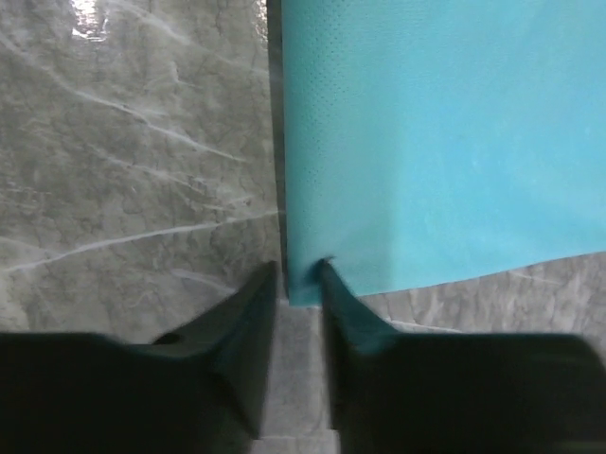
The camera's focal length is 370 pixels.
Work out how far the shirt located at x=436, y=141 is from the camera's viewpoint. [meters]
0.142 m
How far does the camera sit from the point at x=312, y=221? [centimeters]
14.3 cm
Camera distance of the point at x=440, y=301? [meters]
0.182 m
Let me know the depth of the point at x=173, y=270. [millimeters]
141 mm
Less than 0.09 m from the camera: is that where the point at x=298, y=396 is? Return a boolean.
false
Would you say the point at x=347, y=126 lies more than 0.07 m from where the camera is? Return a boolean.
true
